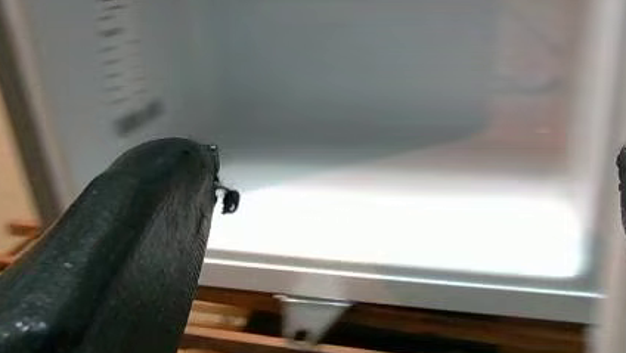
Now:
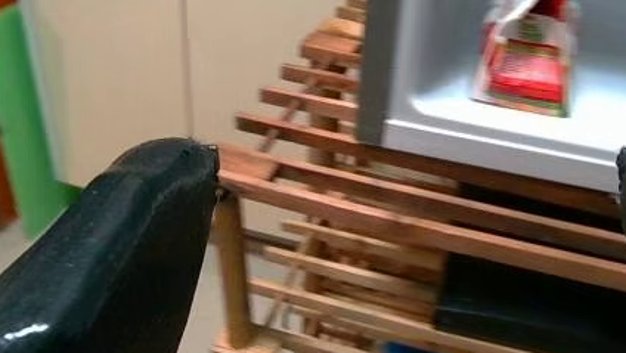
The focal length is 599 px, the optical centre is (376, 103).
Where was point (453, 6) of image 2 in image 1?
[186, 121]
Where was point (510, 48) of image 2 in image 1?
hidden
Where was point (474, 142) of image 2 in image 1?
hidden
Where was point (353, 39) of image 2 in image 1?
hidden
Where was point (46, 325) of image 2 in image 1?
on the gripper
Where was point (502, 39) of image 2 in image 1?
hidden
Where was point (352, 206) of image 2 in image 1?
hidden
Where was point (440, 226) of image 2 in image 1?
out of view
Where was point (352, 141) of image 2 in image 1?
hidden
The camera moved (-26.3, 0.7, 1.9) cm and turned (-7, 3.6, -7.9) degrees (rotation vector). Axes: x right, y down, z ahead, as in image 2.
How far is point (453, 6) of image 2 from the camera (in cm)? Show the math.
Same point in image 1: (186, 121)
Lens distortion: small
Without the rotation = (186, 121) rotated by (7, -3.6, 7.9) degrees = (147, 18)
Parallax in x = 147 - 453 = -306 px
Pixels from centre = 147 - 376 = -229 px
Depth = (focal length * move right - pixels from centre * move ahead) / parallax = (599 * (-26.3) - (-229) * 1.9) / (-306) = (-15753.7 - (-435.1)) / (-306) = -15318.6 / (-306) = 50.1 cm
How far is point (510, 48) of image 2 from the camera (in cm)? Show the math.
Same point in image 1: hidden, so can't triangulate
Depth by eye: about 39.8 cm
